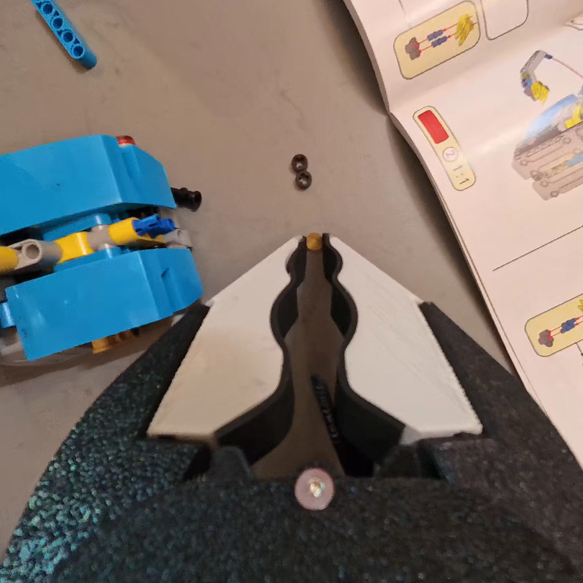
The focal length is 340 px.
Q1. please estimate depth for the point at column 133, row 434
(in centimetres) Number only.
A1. 7

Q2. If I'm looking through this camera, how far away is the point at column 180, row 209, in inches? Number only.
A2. 6

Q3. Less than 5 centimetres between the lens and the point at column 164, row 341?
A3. No.

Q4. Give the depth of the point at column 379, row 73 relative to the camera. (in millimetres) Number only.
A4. 135

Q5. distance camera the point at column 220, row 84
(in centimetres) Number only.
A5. 16

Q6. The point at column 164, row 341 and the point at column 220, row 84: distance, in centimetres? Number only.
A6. 13

